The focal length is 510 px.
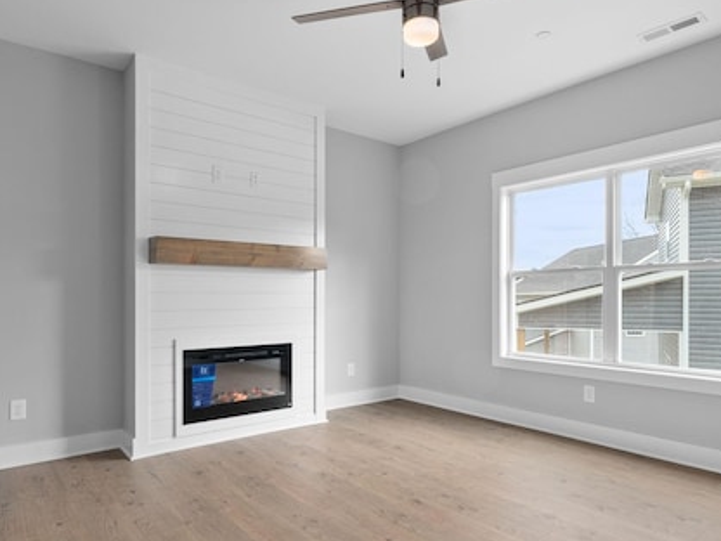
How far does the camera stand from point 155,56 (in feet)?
12.2

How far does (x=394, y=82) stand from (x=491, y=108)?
106 cm

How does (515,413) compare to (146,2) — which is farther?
(515,413)

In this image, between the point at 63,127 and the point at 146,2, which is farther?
the point at 63,127

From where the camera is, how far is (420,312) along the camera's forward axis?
546cm

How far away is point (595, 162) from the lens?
4.02 meters

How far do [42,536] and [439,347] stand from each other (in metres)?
3.71

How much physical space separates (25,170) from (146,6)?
1427 mm

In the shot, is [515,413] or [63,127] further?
[515,413]

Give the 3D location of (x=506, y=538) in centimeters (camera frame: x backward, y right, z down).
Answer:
(-240, 70, 129)

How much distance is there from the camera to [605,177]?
4.07 metres

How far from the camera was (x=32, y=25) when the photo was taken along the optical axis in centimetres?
330

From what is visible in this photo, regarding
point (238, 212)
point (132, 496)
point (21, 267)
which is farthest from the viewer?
point (238, 212)

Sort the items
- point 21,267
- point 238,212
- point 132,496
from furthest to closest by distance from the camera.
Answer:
point 238,212
point 21,267
point 132,496

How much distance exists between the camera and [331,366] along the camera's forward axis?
16.9 ft

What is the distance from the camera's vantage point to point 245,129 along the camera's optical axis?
13.9 ft

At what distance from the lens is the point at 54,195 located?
3622mm

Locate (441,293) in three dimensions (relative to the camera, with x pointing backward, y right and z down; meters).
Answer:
(-5.25, 0.83, 0.25)

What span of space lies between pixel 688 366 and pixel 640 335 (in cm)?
38

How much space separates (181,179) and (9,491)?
7.56 ft

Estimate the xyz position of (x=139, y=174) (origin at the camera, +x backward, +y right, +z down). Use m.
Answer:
(-3.67, -1.58, -0.68)

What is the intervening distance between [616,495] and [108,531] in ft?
9.09

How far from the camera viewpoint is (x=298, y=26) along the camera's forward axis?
331cm
